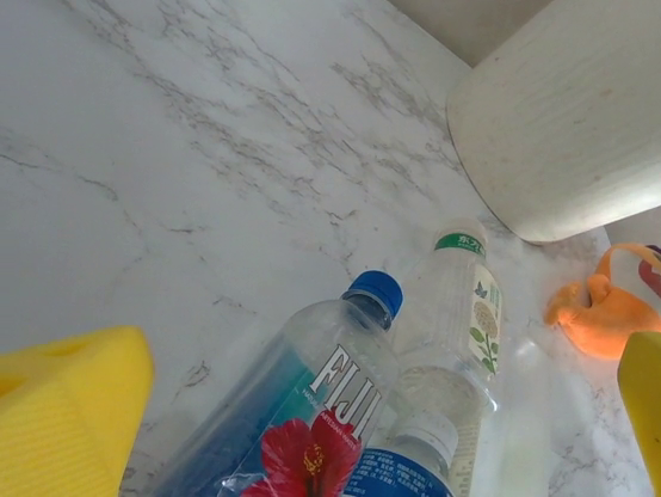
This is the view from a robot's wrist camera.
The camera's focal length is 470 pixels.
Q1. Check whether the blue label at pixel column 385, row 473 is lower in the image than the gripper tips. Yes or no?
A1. Yes.

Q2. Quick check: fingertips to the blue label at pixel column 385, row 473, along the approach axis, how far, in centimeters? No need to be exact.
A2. 5

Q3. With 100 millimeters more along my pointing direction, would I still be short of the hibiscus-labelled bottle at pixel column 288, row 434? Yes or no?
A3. No.

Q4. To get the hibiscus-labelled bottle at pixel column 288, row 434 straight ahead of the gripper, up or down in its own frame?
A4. down

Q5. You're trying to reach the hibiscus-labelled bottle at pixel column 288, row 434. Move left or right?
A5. left

